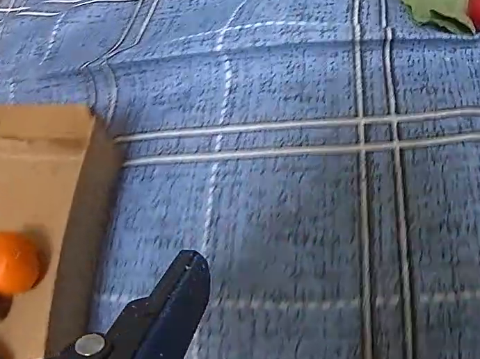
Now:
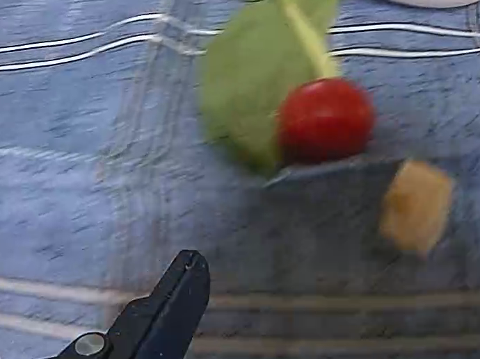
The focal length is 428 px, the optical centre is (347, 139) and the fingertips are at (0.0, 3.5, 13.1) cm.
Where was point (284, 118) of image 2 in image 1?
[470, 5]
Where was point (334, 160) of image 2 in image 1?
out of view
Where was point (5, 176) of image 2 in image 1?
[265, 39]
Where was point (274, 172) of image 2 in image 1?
[474, 32]
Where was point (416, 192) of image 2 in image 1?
out of view
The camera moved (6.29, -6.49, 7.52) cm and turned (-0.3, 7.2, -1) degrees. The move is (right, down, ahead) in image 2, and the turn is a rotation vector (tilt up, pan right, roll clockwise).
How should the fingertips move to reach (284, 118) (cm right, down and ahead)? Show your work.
Match in image 1: (470, 5)
Lens distortion: too large to triangulate
Depth by eye ≈ 14.3 cm
Right of the camera = (x - centre x) × depth / focal length = (284 - 347) × 14.3 / 428 = -2.1 cm
Down from the camera = (y - centre y) × depth / focal length = (118 - 139) × 14.3 / 428 = -0.7 cm
From the fingertips = (right, down, depth) - fingertips = (-2.1, -0.7, 14.3) - (0.0, 3.5, 13.1) = (-2.1, -4.2, 1.2) cm
Would closing now pinch that exact spot? no
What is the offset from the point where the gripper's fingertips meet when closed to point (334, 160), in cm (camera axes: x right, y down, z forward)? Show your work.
Match in image 1: out of view, so can't triangulate
Depth by eye ≈ 14.2 cm
Right of the camera = (x - centre x) × depth / focal length = (334 - 347) × 14.2 / 428 = -0.4 cm
Down from the camera = (y - centre y) × depth / focal length = (160 - 139) × 14.2 / 428 = 0.7 cm
From the fingertips = (right, down, depth) - fingertips = (-0.4, 0.7, 14.2) - (0.0, 3.5, 13.1) = (-0.4, -2.8, 1.1) cm
Would closing now pinch that exact spot? no
